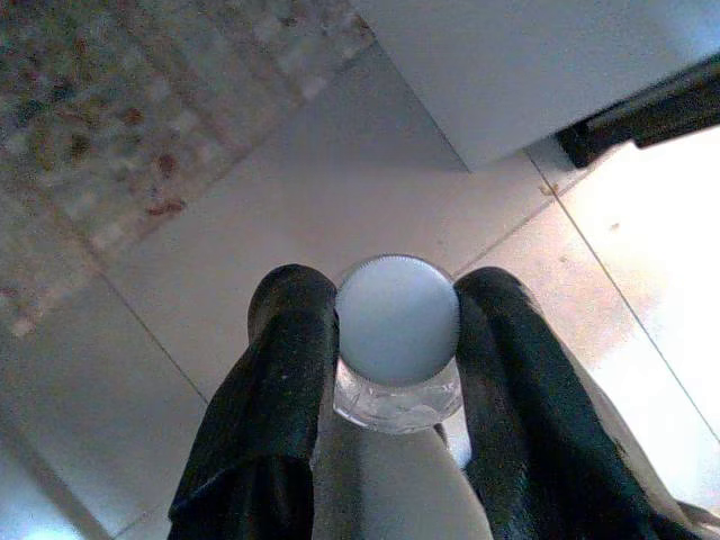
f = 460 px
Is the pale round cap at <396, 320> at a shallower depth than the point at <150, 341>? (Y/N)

Y.

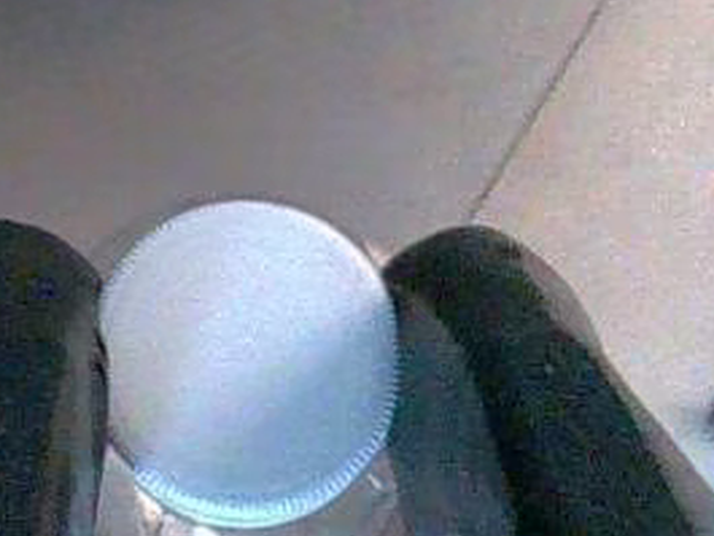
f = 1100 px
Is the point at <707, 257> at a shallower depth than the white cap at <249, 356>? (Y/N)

N.

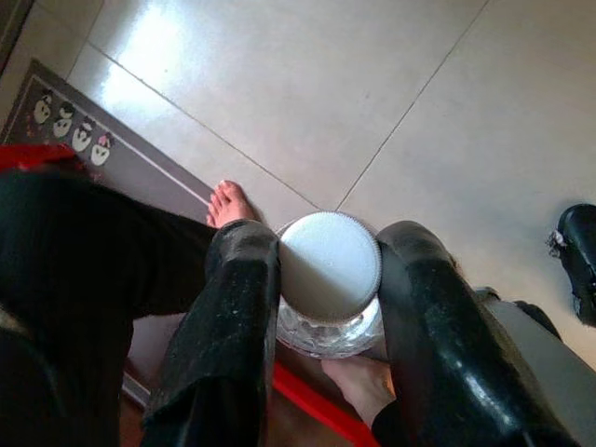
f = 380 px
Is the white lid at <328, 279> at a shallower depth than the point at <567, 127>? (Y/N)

Y.

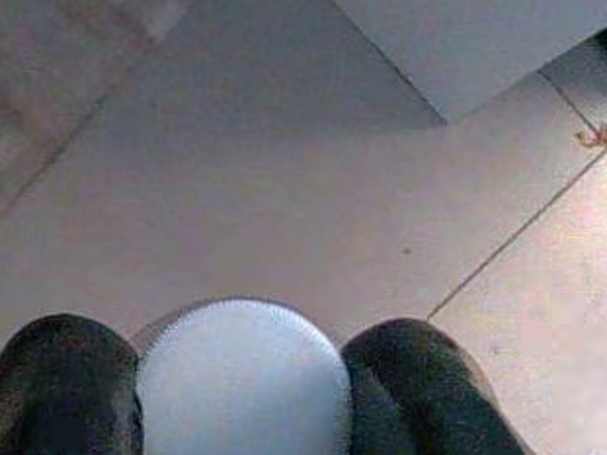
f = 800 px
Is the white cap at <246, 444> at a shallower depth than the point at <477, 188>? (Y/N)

Y.

